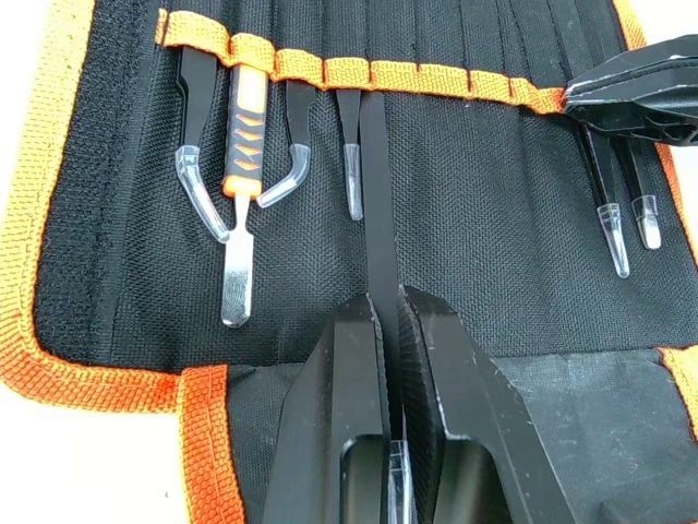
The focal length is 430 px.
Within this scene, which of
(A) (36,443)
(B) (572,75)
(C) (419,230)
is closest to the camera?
(A) (36,443)

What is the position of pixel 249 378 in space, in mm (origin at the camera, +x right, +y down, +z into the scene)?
(-23, 27, 100)

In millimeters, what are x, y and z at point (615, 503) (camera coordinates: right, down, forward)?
(72, 66, 114)

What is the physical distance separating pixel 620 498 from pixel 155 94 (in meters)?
0.17

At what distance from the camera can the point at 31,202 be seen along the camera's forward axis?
95 millimetres

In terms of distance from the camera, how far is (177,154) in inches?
4.25

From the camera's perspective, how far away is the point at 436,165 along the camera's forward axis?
5.01 inches

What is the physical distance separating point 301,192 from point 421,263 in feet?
0.12

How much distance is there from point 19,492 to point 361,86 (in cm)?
12.8

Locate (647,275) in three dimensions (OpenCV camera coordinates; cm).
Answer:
(9.9, 0.5, 14.0)

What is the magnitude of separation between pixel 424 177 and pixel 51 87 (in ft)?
0.33

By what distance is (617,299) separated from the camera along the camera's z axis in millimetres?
133

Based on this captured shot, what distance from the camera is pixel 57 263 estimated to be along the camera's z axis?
0.307 feet

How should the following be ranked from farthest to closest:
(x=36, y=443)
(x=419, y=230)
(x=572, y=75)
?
(x=572, y=75) → (x=419, y=230) → (x=36, y=443)

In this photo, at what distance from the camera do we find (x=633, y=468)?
0.12 meters

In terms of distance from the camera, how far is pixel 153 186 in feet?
0.34

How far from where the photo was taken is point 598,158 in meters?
0.15

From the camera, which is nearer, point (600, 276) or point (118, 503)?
point (118, 503)

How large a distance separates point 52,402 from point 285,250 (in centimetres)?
6.0

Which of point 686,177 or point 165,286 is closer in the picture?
point 165,286

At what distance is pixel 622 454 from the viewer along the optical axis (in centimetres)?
11.8

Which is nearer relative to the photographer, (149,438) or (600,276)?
(149,438)

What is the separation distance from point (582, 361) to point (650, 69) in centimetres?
9.8
